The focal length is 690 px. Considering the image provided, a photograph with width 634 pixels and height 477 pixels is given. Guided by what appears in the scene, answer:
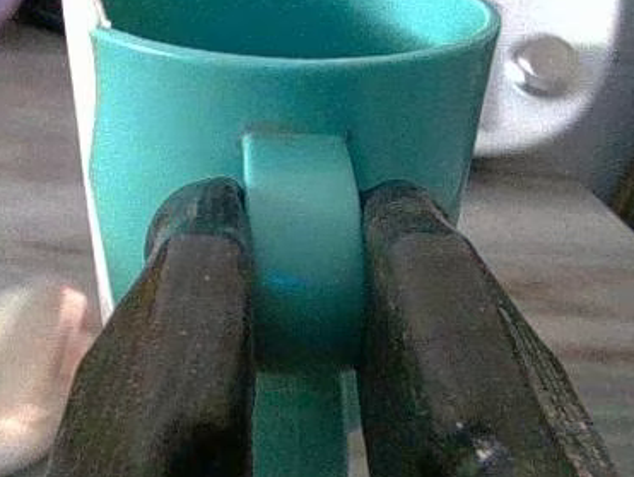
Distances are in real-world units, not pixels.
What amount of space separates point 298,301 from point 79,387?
0.092ft

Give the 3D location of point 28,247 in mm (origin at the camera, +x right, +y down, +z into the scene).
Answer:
(-117, 4, 271)

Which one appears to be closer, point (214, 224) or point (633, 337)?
point (214, 224)

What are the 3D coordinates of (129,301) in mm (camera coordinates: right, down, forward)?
(-19, 6, 69)

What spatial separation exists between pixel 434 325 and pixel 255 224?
0.094 ft

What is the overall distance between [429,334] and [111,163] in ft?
0.227

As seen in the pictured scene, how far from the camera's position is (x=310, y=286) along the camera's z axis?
0.271ft

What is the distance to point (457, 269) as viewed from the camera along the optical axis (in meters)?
0.075

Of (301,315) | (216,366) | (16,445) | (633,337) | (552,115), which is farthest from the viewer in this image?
(552,115)

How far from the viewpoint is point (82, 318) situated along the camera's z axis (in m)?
0.235

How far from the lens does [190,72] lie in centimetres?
9.7

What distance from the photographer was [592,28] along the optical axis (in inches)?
16.98

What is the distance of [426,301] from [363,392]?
19 mm

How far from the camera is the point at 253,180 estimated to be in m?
0.092

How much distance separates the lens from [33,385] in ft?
0.629

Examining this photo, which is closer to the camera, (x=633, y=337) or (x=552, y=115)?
(x=633, y=337)

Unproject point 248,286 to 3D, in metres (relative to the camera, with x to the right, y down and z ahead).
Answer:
(-0.007, 0.005, 0.073)

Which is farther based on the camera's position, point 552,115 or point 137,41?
point 552,115

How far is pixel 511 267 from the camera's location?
34.1 cm

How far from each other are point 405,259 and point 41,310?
0.555 ft

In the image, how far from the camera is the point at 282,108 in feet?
0.321

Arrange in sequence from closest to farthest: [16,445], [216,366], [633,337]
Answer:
[216,366] < [16,445] < [633,337]
